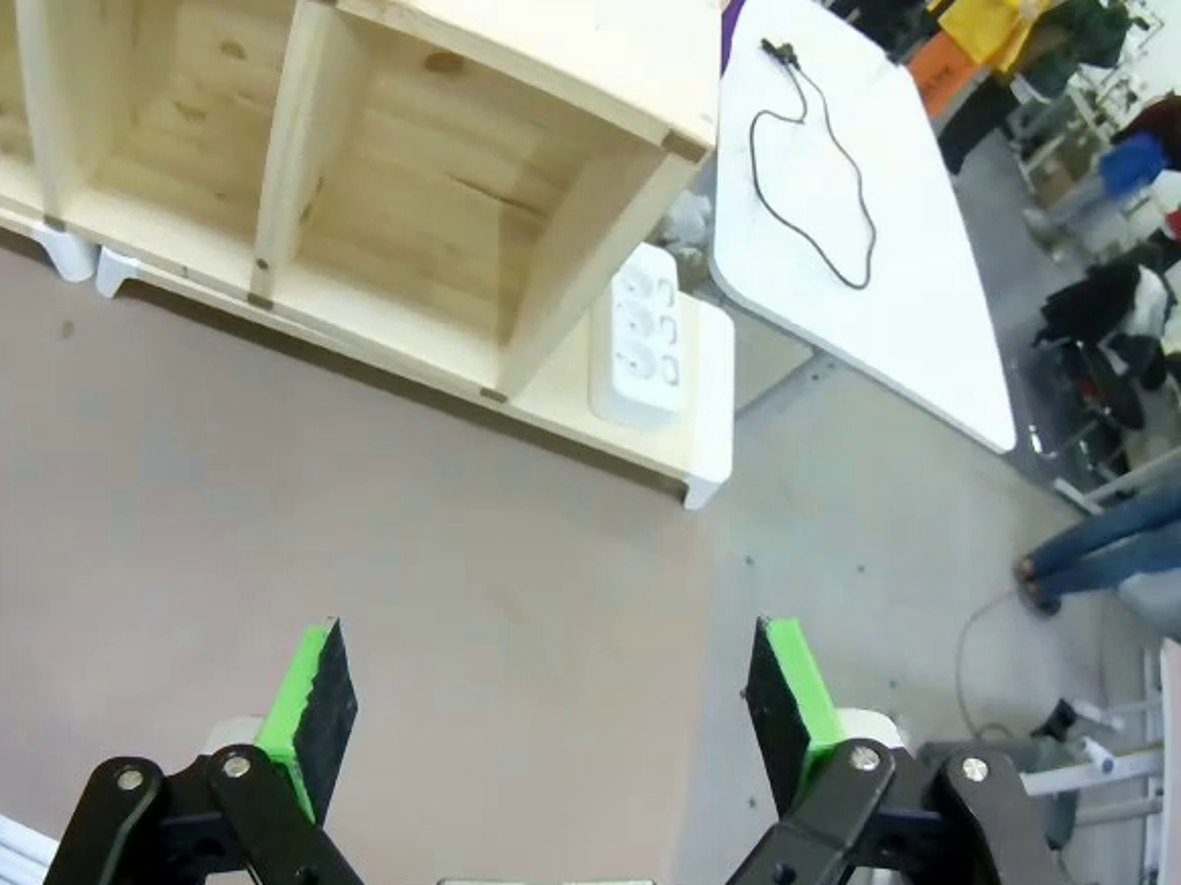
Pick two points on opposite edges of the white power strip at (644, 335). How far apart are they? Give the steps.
Physical size ≈ 7.7 cm
Edges: (592, 335), (679, 335)
Apparent size = 679 - 592 = 87 px
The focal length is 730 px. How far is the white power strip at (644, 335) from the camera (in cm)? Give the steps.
Distance from the camera = focal length × physical size / apparent size = 730 × 7.7 / 87 = 64.6 cm
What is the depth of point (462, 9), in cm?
30.8
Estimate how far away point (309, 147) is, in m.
0.407
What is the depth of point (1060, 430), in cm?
284.0
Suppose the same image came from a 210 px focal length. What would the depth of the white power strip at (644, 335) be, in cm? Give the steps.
Distance from the camera = focal length × physical size / apparent size = 210 × 7.7 / 87 = 18.6 cm
